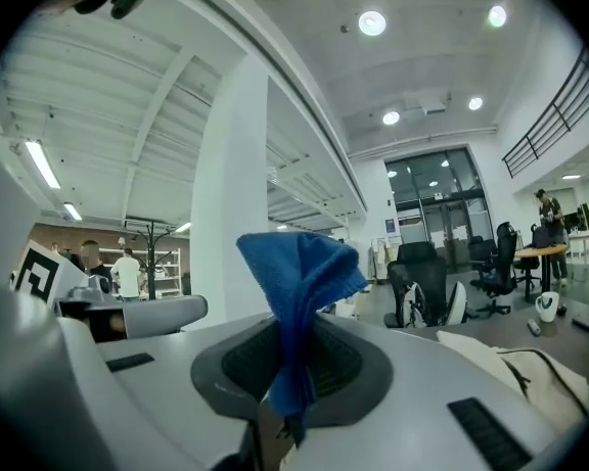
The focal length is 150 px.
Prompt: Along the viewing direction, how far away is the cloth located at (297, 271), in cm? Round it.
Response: About 9 cm from the camera.

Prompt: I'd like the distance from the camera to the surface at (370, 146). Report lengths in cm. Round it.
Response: Depth: 493 cm.

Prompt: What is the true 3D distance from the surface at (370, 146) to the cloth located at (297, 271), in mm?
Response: 6528 mm

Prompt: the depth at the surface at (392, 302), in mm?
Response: The depth is 2979 mm.

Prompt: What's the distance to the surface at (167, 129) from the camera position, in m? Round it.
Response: 1.26 m.

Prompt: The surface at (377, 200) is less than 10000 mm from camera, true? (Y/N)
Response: Y.

